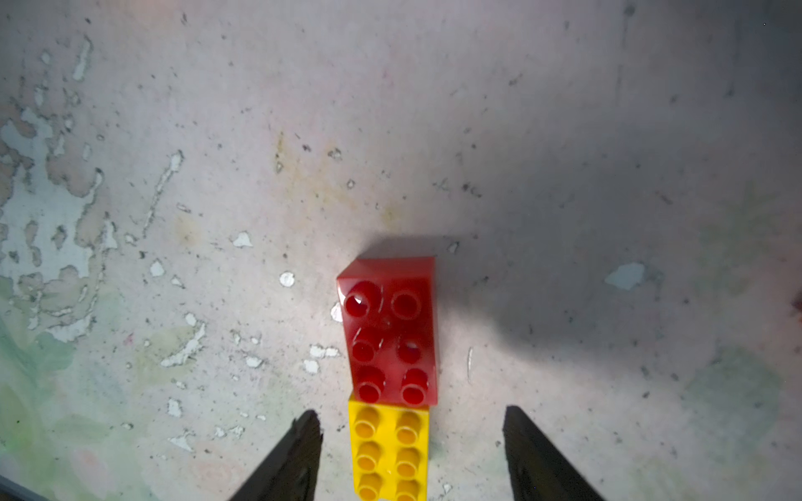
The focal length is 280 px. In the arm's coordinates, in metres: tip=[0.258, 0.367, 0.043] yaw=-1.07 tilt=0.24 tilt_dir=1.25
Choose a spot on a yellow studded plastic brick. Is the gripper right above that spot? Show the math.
Yellow studded plastic brick: at (391, 451)
Going straight down, the gripper lands at: (409, 404)
Offset right in the image ~ -0.007 m
Offset up in the image ~ -0.026 m
Image right, in the arm's axes = (cos(yaw), sin(yaw)) = (cos(-1.07), sin(-1.07)) = (0.480, -0.877)
Image up, in the arm's axes = (-sin(yaw), cos(yaw)) = (0.877, 0.480)
Move = offset right * image right + offset up * image up = -0.007 * (0.480, -0.877) + (-0.026) * (0.877, 0.480) = (-0.026, -0.006) m
Target = tip + move = (0.258, 0.367) + (-0.026, -0.006) = (0.232, 0.361) m
Distance to move = sqrt((-0.026)**2 + (-0.006)**2) = 0.027 m
Lined up (within 0.02 m)? 0.027 >= 0.02, so no
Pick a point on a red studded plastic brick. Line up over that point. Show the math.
Red studded plastic brick: at (391, 334)
Going straight down, the gripper lands at: (409, 404)
Offset right in the image ~ -0.007 m
Offset up in the image ~ 0.025 m
Image right, in the arm's axes = (cos(yaw), sin(yaw)) = (cos(-1.07), sin(-1.07)) = (0.480, -0.877)
Image up, in the arm's axes = (-sin(yaw), cos(yaw)) = (0.877, 0.480)
Move = offset right * image right + offset up * image up = -0.007 * (0.480, -0.877) + 0.025 * (0.877, 0.480) = (0.019, 0.018) m
Target = tip + move = (0.258, 0.367) + (0.019, 0.018) = (0.277, 0.385) m
Distance to move = sqrt(0.019**2 + 0.018**2) = 0.026 m
Lined up to begin with (within 0.02 m)? 0.026 >= 0.02, so no
